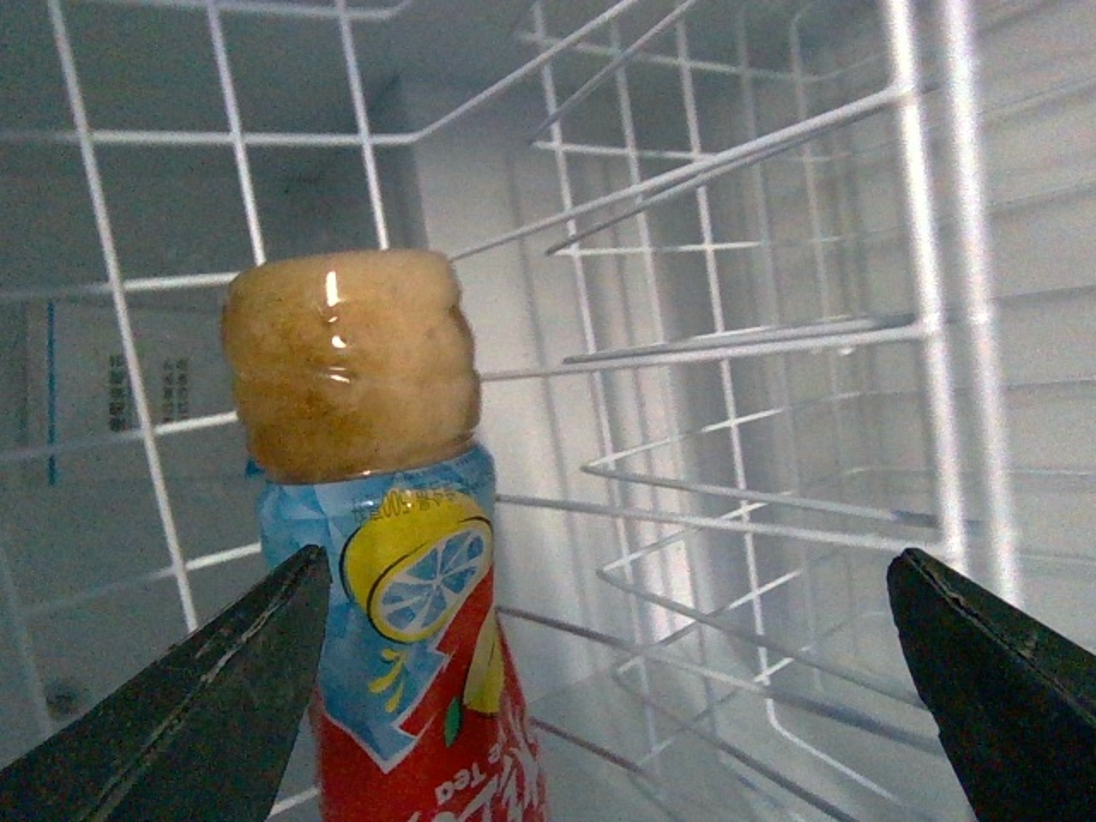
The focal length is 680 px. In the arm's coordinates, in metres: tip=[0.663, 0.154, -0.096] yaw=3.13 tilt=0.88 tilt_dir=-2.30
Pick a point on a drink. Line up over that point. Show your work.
Drink: pixel (386, 567)
Spot straight below the gripper: (407, 541)
Offset right in the picture ≈ -0.004 m
Offset up in the picture ≈ -0.005 m
Picture right, in the arm's axes = (cos(yaw), sin(yaw)) = (cos(3.13), sin(3.13)) = (-1.000, 0.012)
Picture up, in the arm's axes = (-sin(yaw), cos(yaw)) = (-0.012, -1.000)
Move = offset right * picture right + offset up * picture up = -0.004 * (-1.000, 0.012) + (-0.005) * (-0.012, -1.000) = (0.004, 0.005) m
New position = tip + move = (0.663, 0.154) + (0.004, 0.005) = (0.667, 0.159) m
Distance to move = sqrt(0.004^2 + 0.005^2) = 0.006 m
Lined up to begin with (within 0.02 m)? 0.006 < 0.02, so yes
